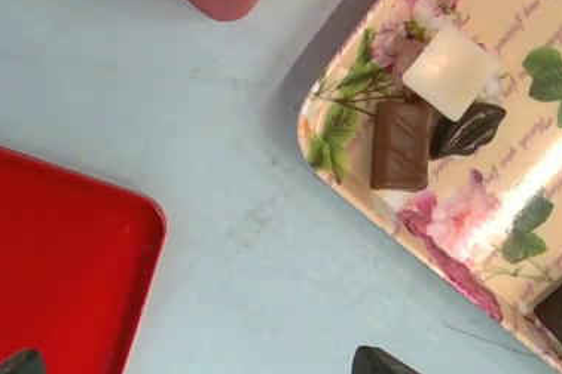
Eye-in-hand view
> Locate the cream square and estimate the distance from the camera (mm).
(452, 69), 241 mm
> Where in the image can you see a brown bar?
(400, 143)
